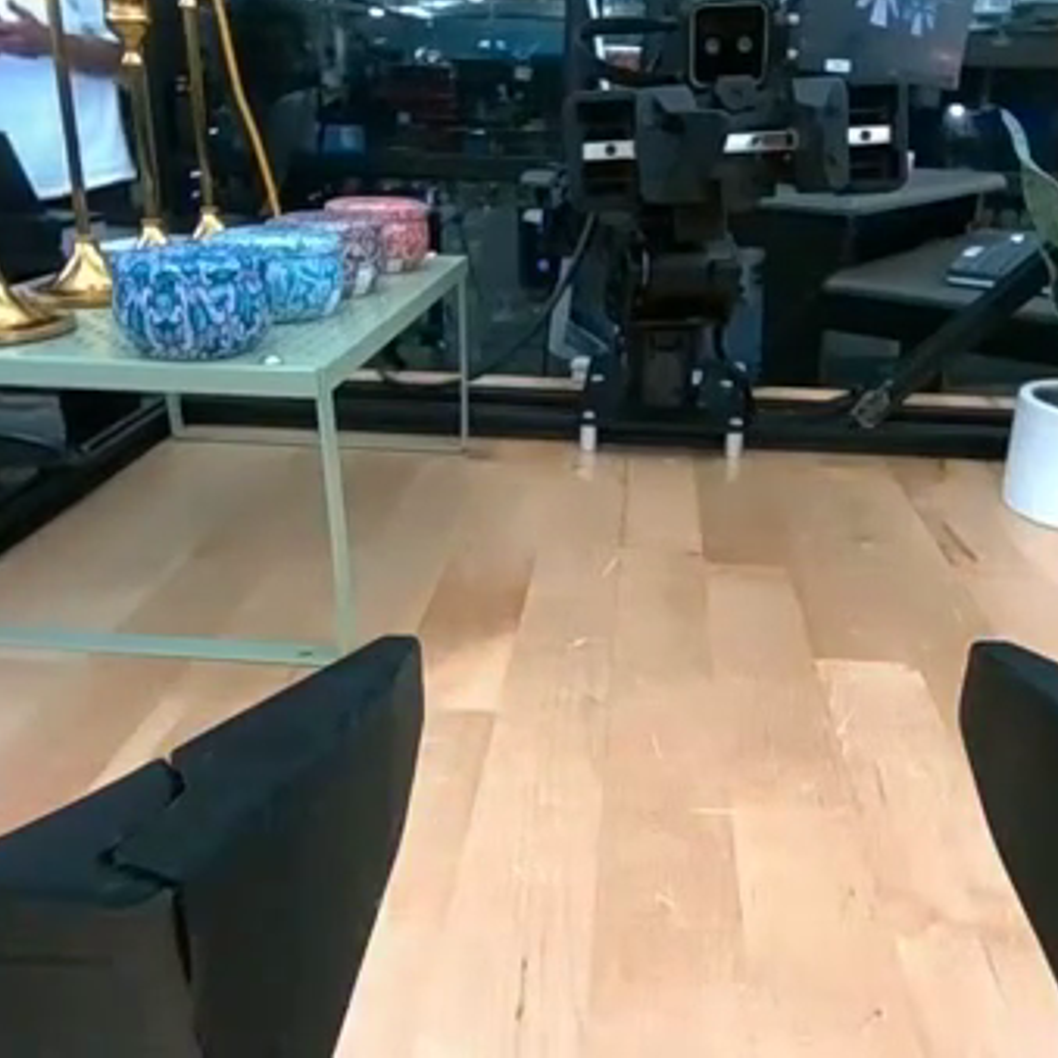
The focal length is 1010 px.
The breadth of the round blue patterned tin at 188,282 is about six centimetres.
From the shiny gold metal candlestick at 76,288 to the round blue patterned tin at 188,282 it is fourteen centimetres.
